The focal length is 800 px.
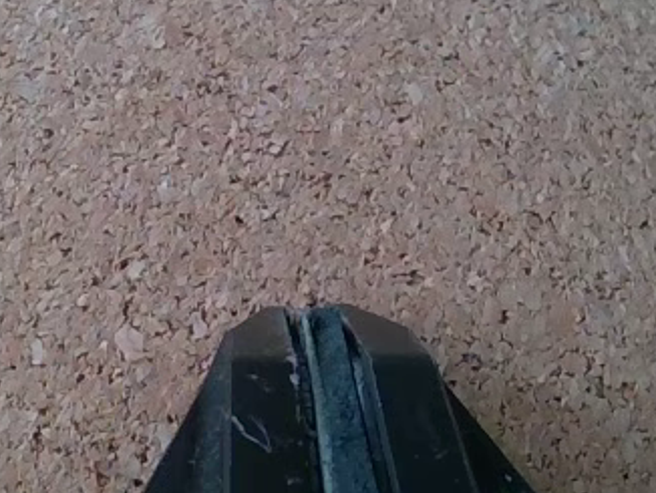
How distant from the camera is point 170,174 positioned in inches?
4.59

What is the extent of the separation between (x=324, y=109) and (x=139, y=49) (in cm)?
3.2

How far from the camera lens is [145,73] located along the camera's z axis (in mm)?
124

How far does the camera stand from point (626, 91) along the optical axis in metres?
0.127

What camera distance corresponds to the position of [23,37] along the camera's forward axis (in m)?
0.126

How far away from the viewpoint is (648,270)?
0.374ft

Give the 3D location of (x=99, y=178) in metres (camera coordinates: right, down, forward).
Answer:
(-0.034, -0.010, 0.116)

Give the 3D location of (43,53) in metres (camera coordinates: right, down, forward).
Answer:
(-0.046, -0.031, 0.125)

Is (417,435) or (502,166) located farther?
(502,166)

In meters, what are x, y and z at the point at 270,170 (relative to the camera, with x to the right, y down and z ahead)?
(-0.009, -0.011, 0.118)

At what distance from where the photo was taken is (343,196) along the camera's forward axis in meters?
0.116

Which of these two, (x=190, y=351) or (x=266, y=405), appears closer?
(x=266, y=405)

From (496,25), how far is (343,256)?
4.8 cm

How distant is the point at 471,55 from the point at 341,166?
0.029 m

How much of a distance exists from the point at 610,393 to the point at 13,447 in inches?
3.05

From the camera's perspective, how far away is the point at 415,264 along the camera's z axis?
112 millimetres

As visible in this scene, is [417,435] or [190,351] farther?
[190,351]

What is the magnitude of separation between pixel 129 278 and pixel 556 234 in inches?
2.36

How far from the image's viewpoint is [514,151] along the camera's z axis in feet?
0.397

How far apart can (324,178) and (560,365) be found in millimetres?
41

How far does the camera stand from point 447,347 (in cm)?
10.8
